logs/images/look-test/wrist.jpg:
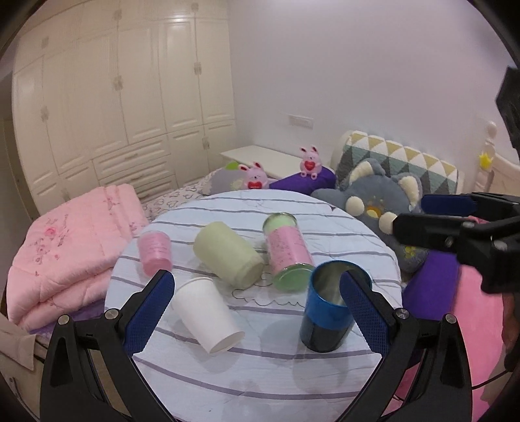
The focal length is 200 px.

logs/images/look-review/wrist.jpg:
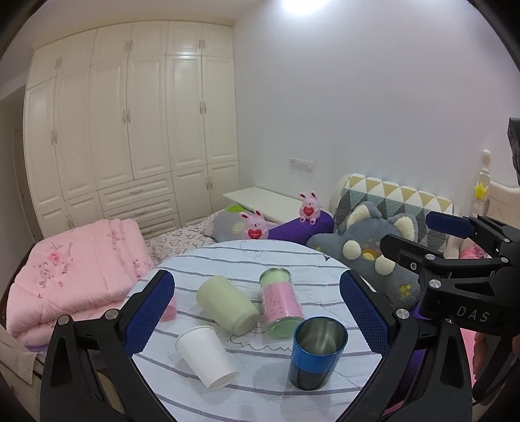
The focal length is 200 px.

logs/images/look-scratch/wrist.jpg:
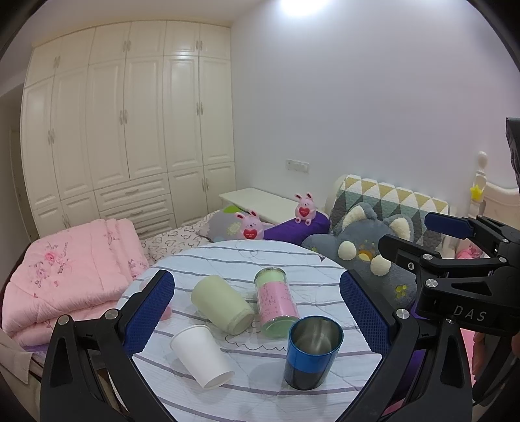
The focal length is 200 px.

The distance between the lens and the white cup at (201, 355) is twenty-one centimetres.
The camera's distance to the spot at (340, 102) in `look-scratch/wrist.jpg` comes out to one hundred seven centimetres.
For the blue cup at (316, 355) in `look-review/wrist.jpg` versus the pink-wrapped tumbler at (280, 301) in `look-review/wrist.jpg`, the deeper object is the pink-wrapped tumbler.
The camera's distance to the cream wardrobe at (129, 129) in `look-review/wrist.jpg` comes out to one hundred forty-eight centimetres.
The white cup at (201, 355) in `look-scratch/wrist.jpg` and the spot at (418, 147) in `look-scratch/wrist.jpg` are one hundred twenty-two centimetres apart.
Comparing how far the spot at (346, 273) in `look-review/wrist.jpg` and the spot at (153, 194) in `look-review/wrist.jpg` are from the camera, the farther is the spot at (153, 194) in `look-review/wrist.jpg`.
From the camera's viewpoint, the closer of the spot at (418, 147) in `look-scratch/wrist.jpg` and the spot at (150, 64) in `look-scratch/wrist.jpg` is the spot at (418, 147) in `look-scratch/wrist.jpg`.
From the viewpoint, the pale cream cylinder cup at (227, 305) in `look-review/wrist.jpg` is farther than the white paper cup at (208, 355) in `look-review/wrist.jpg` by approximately nine centimetres.
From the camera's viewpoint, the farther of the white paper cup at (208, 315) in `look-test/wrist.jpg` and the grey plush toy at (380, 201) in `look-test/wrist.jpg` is the grey plush toy.
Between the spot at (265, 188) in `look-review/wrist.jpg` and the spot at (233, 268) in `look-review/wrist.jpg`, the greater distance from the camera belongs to the spot at (265, 188) in `look-review/wrist.jpg`.
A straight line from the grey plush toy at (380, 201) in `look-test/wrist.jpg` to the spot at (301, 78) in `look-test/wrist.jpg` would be one hundred seven centimetres long.
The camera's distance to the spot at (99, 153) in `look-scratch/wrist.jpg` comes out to one hundred thirty-seven centimetres.
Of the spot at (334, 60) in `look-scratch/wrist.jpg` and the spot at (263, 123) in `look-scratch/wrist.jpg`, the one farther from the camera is the spot at (263, 123) in `look-scratch/wrist.jpg`.
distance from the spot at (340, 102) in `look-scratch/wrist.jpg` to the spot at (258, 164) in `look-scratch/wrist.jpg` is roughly one hundred four centimetres
